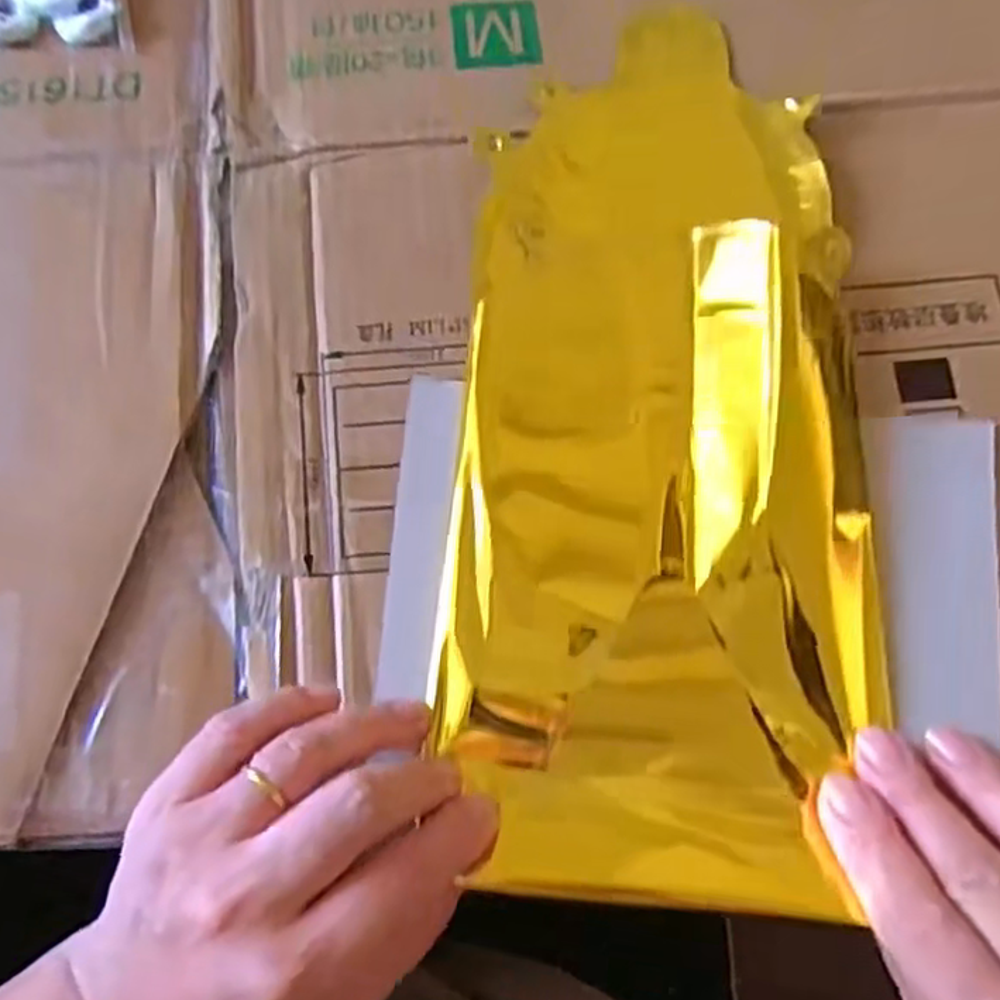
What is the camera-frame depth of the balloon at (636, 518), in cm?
30.6
